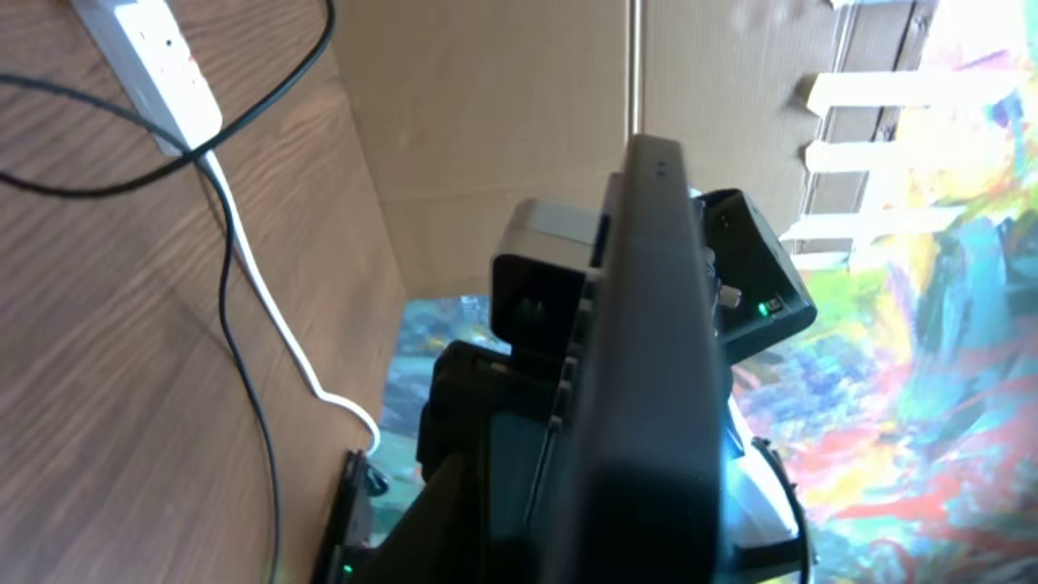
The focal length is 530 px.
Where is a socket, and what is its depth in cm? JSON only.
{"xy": [132, 25], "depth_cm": 33.9}
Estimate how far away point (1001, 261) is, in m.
1.014
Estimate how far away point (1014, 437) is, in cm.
133.7
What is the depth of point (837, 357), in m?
1.166
